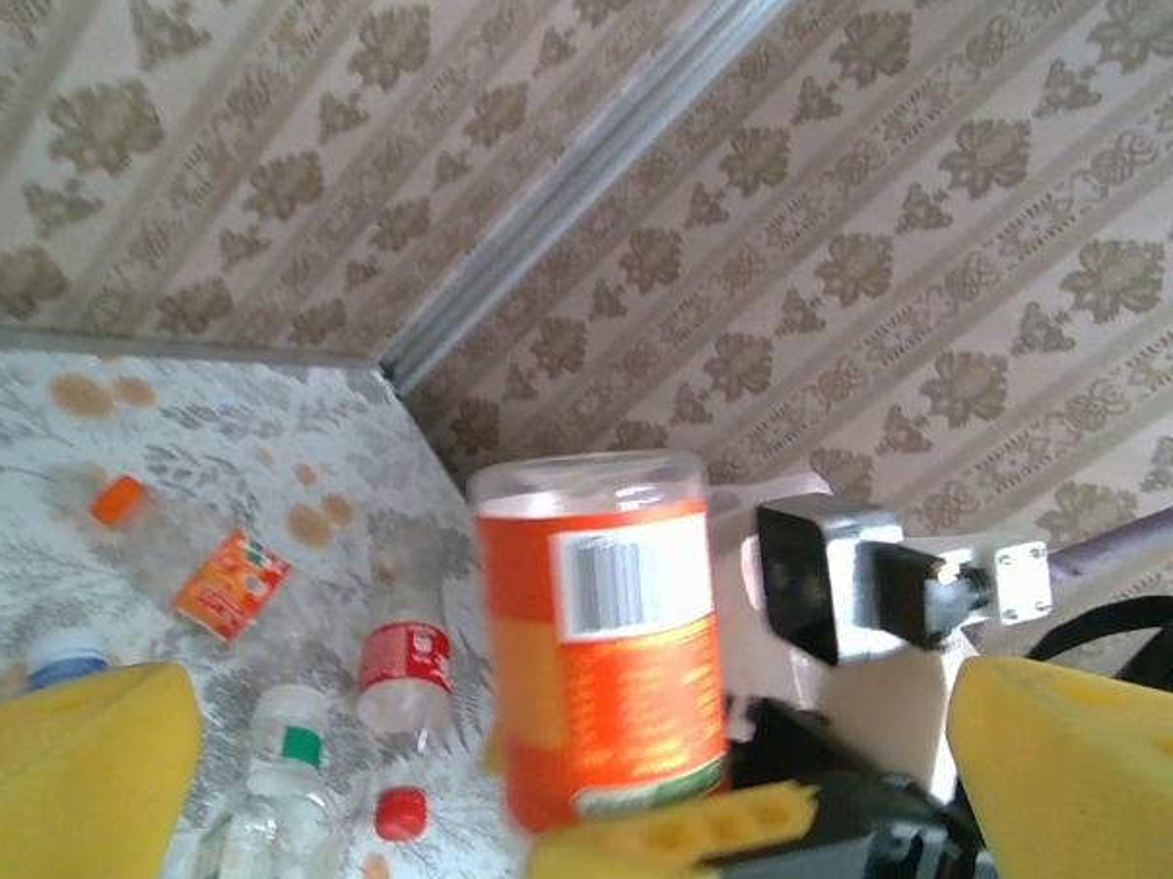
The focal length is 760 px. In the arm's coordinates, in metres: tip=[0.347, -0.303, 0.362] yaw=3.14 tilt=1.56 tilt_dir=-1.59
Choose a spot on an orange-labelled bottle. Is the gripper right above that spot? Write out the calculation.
Orange-labelled bottle: pixel (601, 641)
Where the gripper would land: below the image
Error right in the image ≈ 0.035 m
Error up in the image ≈ 0.056 m
Image right, in the arm's axes = (cos(yaw), sin(yaw)) = (cos(3.14), sin(3.14)) = (-1.000, 0.002)
Image up, in the arm's axes = (-sin(yaw), cos(yaw)) = (-0.002, -1.000)
Move = error right × image right + error up × image up = 0.035 × (-1.000, 0.002) + 0.056 × (-0.002, -1.000) = (-0.035, -0.056) m
Target = tip + move = (0.347, -0.303) + (-0.035, -0.056) = (0.312, -0.359) m
Distance to move = √((-0.035)² + (-0.056)²) = 0.066 m
Lined up (within 0.02 m)? 0.066 ≥ 0.02, so no
